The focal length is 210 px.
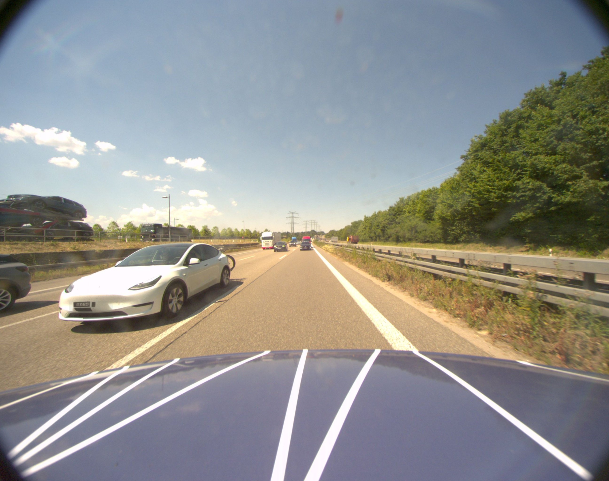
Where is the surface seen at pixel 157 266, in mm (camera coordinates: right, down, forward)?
(-3832, 618, 5525)

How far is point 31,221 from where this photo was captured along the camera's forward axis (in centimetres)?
1620

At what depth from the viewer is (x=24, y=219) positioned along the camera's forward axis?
1580cm

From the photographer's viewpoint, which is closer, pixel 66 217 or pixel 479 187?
pixel 66 217

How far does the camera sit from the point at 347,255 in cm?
1754

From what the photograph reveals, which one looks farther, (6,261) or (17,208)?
(17,208)

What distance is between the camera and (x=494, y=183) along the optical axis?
28315mm

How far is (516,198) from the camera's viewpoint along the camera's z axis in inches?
985

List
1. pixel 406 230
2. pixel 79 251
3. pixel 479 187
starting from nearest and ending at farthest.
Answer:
pixel 79 251 → pixel 479 187 → pixel 406 230

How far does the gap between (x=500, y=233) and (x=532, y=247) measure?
4.66m

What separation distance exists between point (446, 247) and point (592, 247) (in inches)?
781

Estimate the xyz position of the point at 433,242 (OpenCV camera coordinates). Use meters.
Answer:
(27.15, -0.06, 45.42)

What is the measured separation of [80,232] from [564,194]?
42.3 m

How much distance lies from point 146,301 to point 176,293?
622 millimetres

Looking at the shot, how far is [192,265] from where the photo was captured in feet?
17.6

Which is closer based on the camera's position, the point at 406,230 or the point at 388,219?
the point at 406,230

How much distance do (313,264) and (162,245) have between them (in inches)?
799

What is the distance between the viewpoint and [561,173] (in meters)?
20.0

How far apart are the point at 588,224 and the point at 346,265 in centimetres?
2567

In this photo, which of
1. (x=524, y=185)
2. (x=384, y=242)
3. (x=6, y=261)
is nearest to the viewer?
(x=6, y=261)

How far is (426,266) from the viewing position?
781 centimetres

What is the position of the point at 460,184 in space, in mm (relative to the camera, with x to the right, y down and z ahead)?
(27354, -10213, 37735)

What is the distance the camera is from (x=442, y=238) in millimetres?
41277
